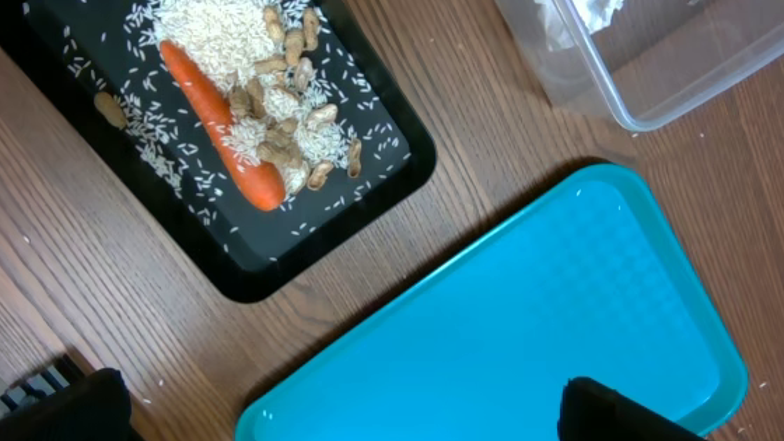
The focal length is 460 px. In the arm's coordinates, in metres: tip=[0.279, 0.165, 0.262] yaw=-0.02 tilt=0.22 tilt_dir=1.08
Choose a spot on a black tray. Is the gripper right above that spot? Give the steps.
Black tray: at (252, 247)
Spot straight below the gripper: (309, 189)
Gap right in the image ≈ -0.046 m
Gap up in the image ≈ -0.047 m
Image right, in the arm's axes = (cos(yaw), sin(yaw)) = (cos(-0.02), sin(-0.02)) = (1.000, -0.020)
Image up, in the arm's axes = (-sin(yaw), cos(yaw)) = (0.020, 1.000)
Move = gap right × image right + gap up × image up = -0.046 × (1.000, -0.020) + (-0.047) × (0.020, 1.000) = (-0.047, -0.046) m
New position = tip + move = (0.279, 0.165) + (-0.047, -0.046) = (0.232, 0.119) m
Length of the move = √((-0.047)² + (-0.046)²) = 0.066 m
Lined up (within 0.02 m)? 0.066 ≥ 0.02, so no
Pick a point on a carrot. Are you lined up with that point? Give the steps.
Carrot: at (258, 181)
Spot straight below the gripper: (309, 189)
Gap right in the image ≈ -0.037 m
Gap up in the image ≈ 0.009 m
Image right, in the arm's axes = (cos(yaw), sin(yaw)) = (cos(-0.02), sin(-0.02)) = (1.000, -0.020)
Image up, in the arm's axes = (-sin(yaw), cos(yaw)) = (0.020, 1.000)
Move = gap right × image right + gap up × image up = -0.037 × (1.000, -0.020) + 0.009 × (0.020, 1.000) = (-0.037, 0.010) m
New position = tip + move = (0.279, 0.165) + (-0.037, 0.010) = (0.242, 0.175) m
Length of the move = √((-0.037)² + 0.010²) = 0.038 m
Lined up (within 0.02 m)? 0.038 ≥ 0.02, so no
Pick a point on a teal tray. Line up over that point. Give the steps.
Teal tray: at (570, 300)
Spot straight below the gripper: (309, 189)
Gap right in the image ≈ 0.228 m
Gap up in the image ≈ -0.099 m
Image right, in the arm's axes = (cos(yaw), sin(yaw)) = (cos(-0.02), sin(-0.02)) = (1.000, -0.020)
Image up, in the arm's axes = (-sin(yaw), cos(yaw)) = (0.020, 1.000)
Move = gap right × image right + gap up × image up = 0.228 × (1.000, -0.020) + (-0.099) × (0.020, 1.000) = (0.226, -0.104) m
New position = tip + move = (0.279, 0.165) + (0.226, -0.104) = (0.505, 0.061) m
Length of the move = √(0.226² + (-0.104)²) = 0.249 m
Lined up to begin with (within 0.02 m)? 0.249 ≥ 0.02, so no
